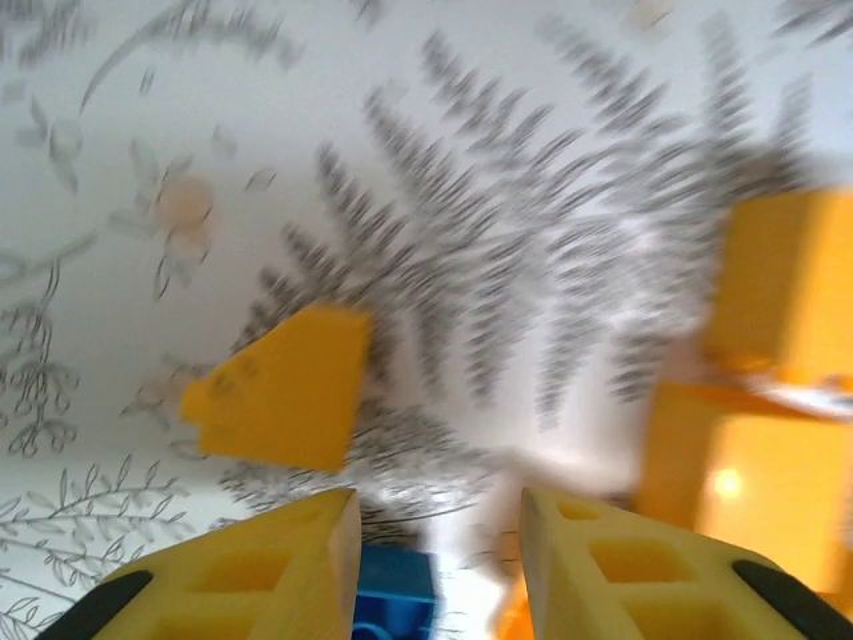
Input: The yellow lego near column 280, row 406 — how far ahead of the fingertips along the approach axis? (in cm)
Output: about 1.2 cm
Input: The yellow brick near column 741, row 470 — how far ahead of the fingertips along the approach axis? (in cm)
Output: about 1.5 cm
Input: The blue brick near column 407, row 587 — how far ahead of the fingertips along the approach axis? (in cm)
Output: about 1.1 cm
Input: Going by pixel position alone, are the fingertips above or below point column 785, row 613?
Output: above
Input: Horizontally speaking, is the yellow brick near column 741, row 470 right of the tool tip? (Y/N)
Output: Y
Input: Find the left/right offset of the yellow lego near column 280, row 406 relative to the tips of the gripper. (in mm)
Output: left by 30 mm
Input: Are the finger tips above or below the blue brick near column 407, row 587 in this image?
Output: above
